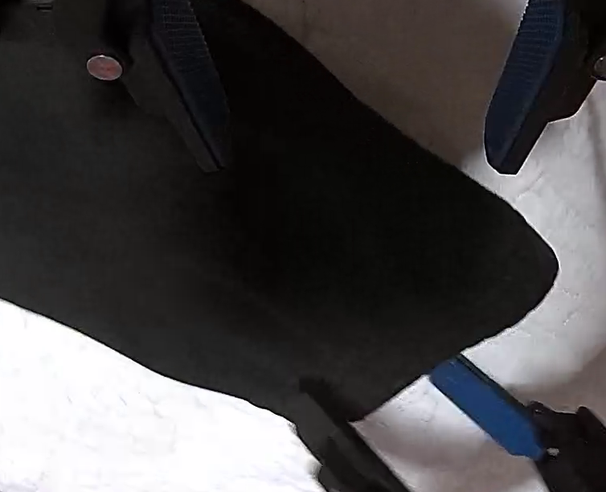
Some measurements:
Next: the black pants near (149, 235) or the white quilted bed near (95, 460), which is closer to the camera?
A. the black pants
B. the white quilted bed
A
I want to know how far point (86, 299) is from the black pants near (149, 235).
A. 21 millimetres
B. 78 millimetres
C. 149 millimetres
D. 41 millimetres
D
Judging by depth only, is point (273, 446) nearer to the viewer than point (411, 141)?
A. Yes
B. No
B
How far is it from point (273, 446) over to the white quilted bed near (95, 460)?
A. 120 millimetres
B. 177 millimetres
A
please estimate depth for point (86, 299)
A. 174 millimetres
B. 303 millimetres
A
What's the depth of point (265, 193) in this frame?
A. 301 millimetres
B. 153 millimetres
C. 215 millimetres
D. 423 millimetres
B
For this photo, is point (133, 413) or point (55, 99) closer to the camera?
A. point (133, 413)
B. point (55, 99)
B
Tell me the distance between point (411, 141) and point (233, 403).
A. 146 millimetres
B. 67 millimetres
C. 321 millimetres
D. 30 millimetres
A
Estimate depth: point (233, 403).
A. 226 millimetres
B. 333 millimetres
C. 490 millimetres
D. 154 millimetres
A
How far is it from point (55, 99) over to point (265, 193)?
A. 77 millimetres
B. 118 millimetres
A
